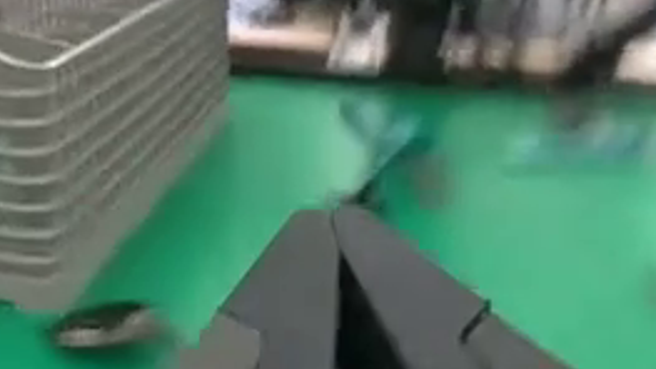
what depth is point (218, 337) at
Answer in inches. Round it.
Roughly 3 inches.
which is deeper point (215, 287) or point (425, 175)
I'd go with point (425, 175).
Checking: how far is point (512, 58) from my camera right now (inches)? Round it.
30 inches from the camera.
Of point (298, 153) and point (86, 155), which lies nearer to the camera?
Point (86, 155), I think.
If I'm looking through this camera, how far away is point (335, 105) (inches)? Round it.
Its depth is about 27 inches.
